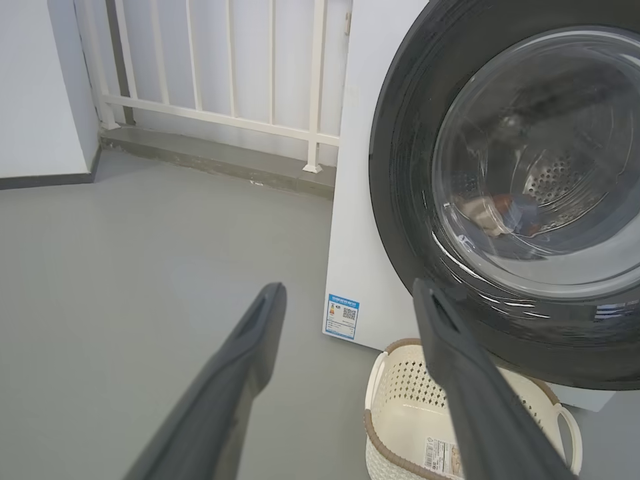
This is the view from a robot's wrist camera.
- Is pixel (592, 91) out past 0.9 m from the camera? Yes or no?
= no
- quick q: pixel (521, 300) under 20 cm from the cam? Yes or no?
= no
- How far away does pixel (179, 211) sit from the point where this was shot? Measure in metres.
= 1.124
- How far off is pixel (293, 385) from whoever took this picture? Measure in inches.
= 23.6
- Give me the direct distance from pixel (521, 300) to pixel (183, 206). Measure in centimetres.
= 105.7
